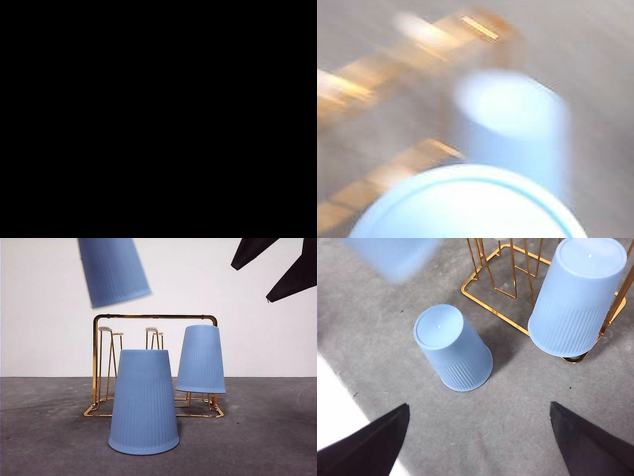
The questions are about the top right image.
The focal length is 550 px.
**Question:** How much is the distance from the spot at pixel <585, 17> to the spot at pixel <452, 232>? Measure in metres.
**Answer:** 0.563 metres

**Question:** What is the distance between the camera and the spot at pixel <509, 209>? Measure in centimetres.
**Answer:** About 11.6 centimetres.

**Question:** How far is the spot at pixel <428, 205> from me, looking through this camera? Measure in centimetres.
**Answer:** The spot at pixel <428, 205> sits about 11.6 centimetres away.

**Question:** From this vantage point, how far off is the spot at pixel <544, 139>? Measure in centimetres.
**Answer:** 32.2 centimetres from the camera.

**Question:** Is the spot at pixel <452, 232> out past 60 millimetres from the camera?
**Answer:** Yes

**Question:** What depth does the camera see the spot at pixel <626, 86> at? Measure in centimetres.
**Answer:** The camera is 56.6 centimetres from the spot at pixel <626, 86>.

